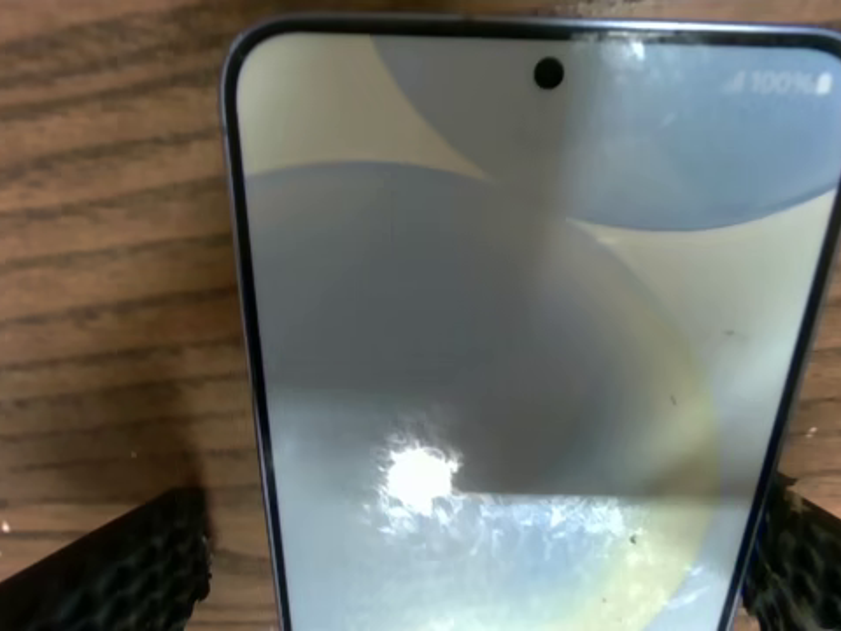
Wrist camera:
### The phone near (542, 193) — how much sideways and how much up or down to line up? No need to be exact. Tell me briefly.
Shift it 0 inches right and 2 inches up.

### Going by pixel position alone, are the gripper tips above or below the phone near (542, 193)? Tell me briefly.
The gripper tips appear below the phone near (542, 193) in the image.

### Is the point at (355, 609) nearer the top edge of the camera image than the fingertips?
No.

